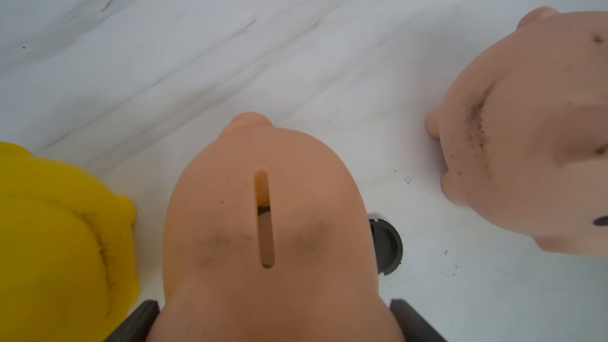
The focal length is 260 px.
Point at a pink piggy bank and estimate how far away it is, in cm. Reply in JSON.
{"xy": [540, 123], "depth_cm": 11.6}
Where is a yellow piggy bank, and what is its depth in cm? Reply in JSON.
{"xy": [20, 286], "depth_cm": 9.8}
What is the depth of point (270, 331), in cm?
7.9
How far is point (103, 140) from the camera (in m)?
0.204
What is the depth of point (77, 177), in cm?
13.7
